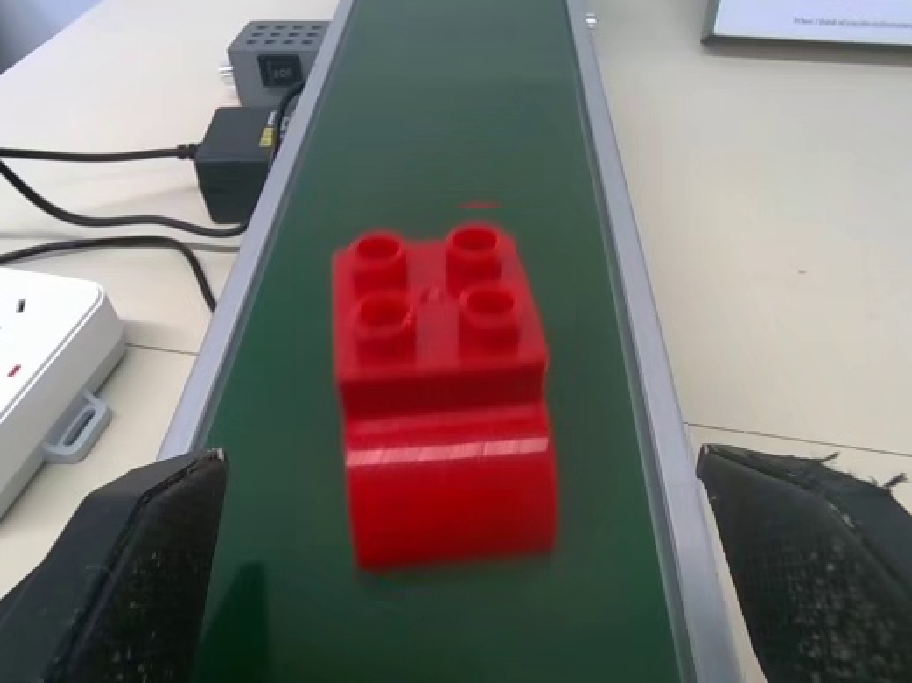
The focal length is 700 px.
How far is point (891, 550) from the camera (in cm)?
6.4
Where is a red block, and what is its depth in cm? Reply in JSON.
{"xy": [443, 387], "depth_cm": 11.1}
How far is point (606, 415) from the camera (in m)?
0.14
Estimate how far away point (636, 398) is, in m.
0.14
